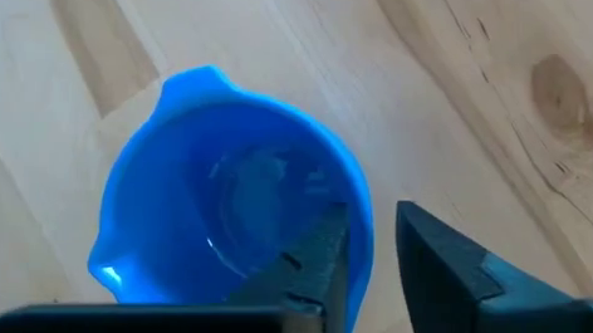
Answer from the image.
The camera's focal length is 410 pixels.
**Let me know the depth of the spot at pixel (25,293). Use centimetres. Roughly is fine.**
19

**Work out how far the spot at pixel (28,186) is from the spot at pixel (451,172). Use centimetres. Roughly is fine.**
17

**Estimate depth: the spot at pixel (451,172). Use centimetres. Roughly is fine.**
14

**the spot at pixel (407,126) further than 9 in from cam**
no

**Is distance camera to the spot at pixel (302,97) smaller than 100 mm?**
no

